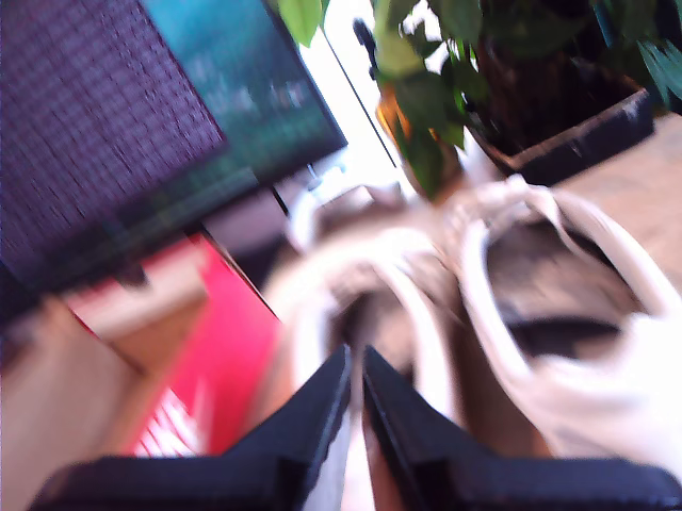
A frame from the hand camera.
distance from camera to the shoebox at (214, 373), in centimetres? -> 39.1 centimetres.
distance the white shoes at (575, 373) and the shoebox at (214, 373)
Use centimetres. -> 29.5 centimetres.
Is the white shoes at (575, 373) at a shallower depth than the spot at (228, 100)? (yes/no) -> Yes.
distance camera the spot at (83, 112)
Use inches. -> 18.6 inches.
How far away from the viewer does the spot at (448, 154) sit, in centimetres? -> 53.2 centimetres.
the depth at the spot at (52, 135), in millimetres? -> 491 millimetres.
